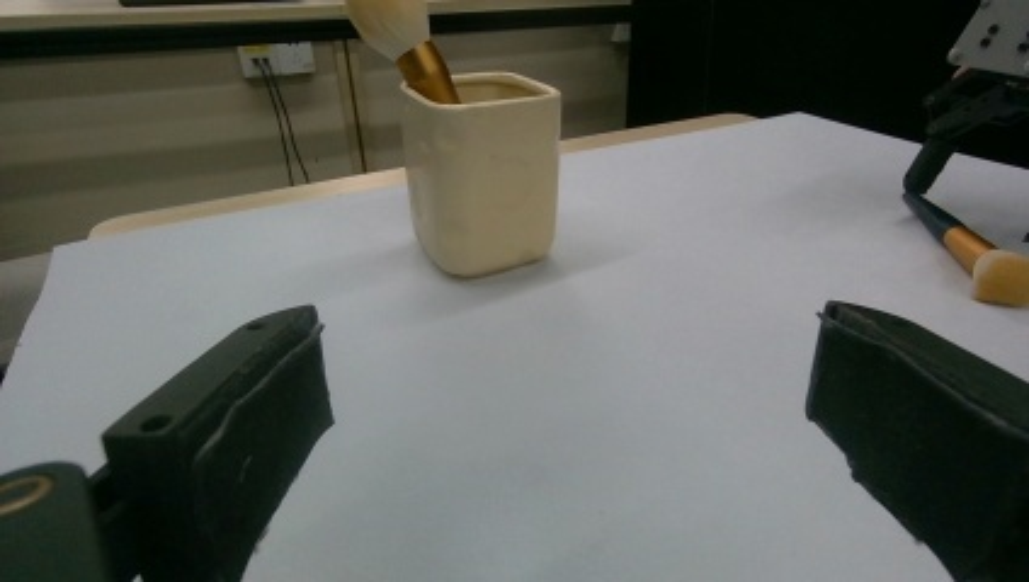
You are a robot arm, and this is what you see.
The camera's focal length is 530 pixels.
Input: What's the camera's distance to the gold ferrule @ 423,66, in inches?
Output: 12.0 in.
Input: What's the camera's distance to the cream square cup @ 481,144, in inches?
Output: 11.4 in.
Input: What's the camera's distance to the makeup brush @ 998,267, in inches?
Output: 12.2 in.
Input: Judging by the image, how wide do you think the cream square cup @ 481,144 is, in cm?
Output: 9.1 cm.
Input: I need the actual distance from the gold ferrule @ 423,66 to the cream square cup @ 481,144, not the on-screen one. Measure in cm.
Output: 6.3 cm.
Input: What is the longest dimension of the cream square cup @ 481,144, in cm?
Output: 13.3 cm.
